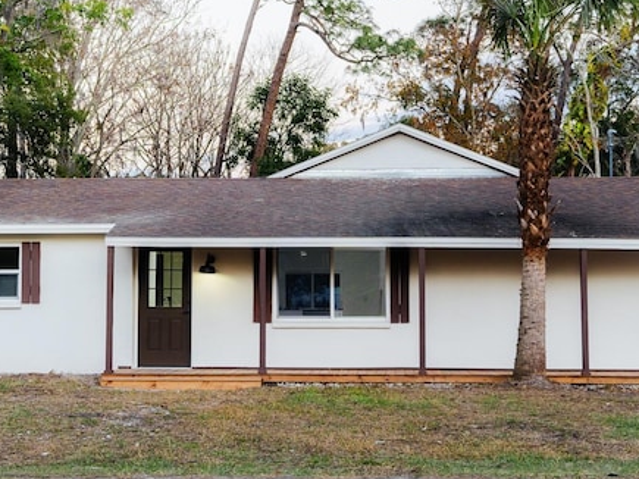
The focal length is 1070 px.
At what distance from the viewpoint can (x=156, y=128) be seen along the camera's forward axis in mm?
32165

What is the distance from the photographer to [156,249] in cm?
1681

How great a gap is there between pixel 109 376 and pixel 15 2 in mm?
8718

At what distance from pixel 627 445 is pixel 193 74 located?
23.6 m

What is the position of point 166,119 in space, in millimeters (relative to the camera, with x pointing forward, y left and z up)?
(32321, 4640, 3635)

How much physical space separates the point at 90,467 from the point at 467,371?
783cm

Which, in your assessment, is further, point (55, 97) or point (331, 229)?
point (55, 97)

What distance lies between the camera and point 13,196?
1797cm

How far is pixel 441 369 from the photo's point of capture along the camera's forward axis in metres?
16.4

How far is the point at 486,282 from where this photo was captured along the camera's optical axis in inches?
657

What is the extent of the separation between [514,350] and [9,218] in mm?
8075

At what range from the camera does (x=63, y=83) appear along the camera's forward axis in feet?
92.0

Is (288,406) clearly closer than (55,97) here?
Yes

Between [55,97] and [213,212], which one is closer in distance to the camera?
[213,212]

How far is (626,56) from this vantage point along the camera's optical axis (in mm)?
32746

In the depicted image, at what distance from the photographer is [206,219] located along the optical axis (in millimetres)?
16525

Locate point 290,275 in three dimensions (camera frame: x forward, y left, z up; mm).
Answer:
(16670, 458, -560)

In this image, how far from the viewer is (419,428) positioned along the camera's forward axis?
39.0 feet

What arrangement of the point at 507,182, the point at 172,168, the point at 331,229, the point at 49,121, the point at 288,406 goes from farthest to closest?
the point at 172,168
the point at 49,121
the point at 507,182
the point at 331,229
the point at 288,406

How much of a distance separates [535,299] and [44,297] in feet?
24.4

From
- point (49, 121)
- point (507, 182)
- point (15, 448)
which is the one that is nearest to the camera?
point (15, 448)

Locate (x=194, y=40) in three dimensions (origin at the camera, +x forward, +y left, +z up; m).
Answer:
(32.40, 3.81, 6.07)

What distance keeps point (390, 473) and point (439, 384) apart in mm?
5989
